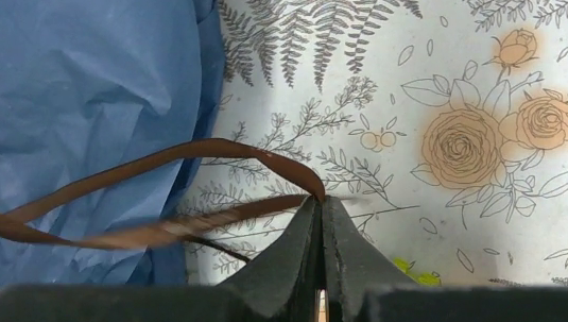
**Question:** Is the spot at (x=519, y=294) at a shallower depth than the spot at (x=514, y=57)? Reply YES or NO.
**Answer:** YES

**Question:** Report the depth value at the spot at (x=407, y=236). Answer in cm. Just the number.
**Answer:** 23.5

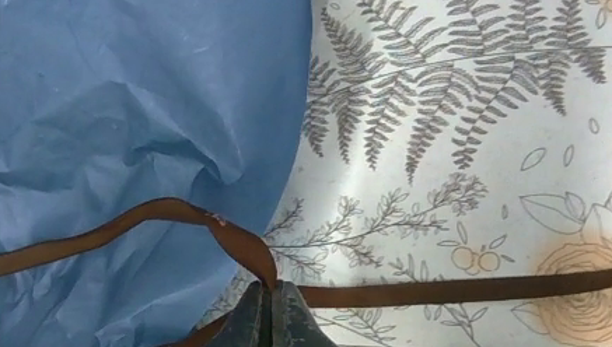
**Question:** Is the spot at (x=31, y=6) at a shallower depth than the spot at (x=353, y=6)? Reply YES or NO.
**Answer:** YES

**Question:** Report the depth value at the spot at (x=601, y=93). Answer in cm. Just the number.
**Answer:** 25.3

